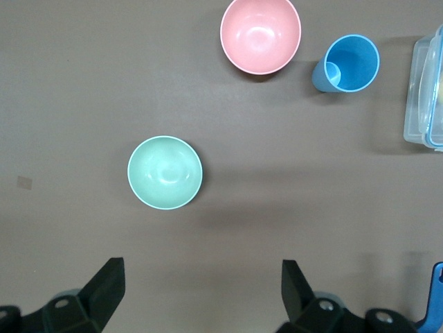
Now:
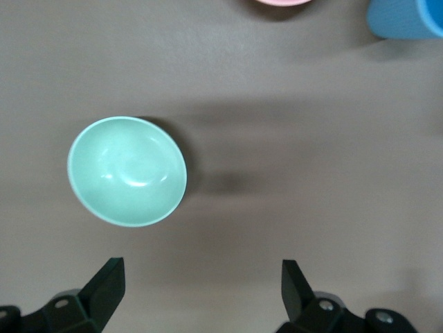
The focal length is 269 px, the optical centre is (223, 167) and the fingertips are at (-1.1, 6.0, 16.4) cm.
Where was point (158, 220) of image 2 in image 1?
[182, 205]
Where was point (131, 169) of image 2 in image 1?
[165, 172]
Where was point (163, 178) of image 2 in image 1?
[186, 177]
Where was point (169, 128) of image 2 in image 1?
[192, 145]
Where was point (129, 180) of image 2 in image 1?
[163, 179]
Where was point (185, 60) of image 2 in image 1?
[203, 105]
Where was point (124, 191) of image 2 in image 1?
[159, 186]
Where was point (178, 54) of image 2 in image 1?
[198, 101]
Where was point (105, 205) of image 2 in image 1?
[147, 194]
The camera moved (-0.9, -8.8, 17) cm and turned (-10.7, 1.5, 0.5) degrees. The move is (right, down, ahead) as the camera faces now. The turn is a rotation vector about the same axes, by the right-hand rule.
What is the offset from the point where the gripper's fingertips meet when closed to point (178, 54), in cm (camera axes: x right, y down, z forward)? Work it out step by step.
In image 1: (198, 101)
Lens distortion: small, but the shift is too small to rely on once the turn is undone
Estimated depth: about 31.3 cm
Right of the camera = (x - centre x) * depth / focal length = (178 - 223) * 31.3 / 269 = -5.2 cm
Down from the camera = (y - centre y) * depth / focal length = (54 - 167) * 31.3 / 269 = -13.1 cm
Offset = (right, down, depth) - fingertips = (-5.2, -13.1, 31.3) - (-1.1, 6.0, 16.4) = (-4.1, -19.1, 14.9) cm
If I closed now, would that point be between the fingertips? no
